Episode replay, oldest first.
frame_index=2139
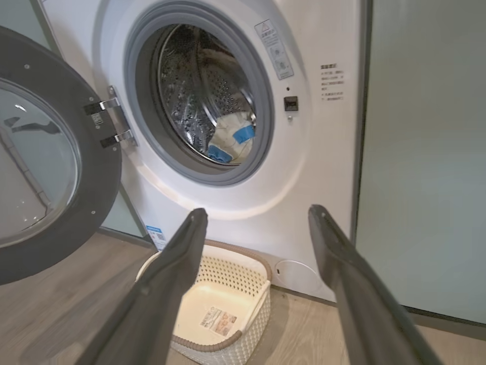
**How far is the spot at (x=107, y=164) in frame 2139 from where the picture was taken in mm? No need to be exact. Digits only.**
538

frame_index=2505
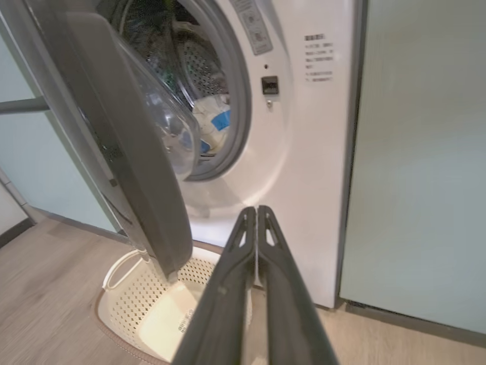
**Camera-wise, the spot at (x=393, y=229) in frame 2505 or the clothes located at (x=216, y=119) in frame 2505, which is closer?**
spot at (x=393, y=229) in frame 2505

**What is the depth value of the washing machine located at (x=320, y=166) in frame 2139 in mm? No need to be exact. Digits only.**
381

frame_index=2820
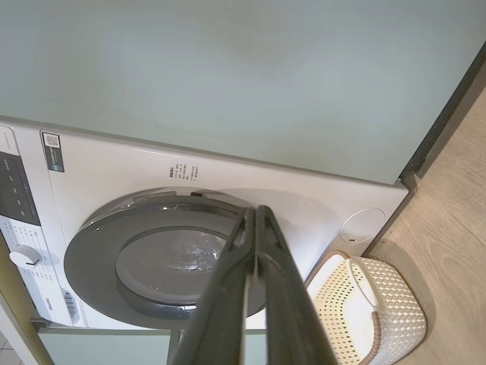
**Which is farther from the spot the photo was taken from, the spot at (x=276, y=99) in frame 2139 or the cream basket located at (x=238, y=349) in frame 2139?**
cream basket located at (x=238, y=349) in frame 2139

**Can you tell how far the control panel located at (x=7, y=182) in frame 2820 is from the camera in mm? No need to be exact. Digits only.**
409

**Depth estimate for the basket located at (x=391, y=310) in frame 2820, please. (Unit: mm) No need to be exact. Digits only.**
422

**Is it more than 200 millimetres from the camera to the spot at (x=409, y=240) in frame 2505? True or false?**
true

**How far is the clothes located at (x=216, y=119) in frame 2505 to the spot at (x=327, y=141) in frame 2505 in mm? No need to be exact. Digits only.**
352

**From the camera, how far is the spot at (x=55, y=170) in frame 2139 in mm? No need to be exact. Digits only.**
481

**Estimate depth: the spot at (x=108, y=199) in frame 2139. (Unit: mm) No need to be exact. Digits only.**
563

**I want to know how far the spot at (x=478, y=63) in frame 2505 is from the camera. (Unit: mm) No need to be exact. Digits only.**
193

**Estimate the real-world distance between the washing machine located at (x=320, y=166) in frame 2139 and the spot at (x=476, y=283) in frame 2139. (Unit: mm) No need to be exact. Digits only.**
319

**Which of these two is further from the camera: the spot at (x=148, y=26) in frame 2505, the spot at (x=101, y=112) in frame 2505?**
spot at (x=148, y=26) in frame 2505

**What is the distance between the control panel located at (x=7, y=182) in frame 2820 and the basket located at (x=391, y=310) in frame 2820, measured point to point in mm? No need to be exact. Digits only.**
694

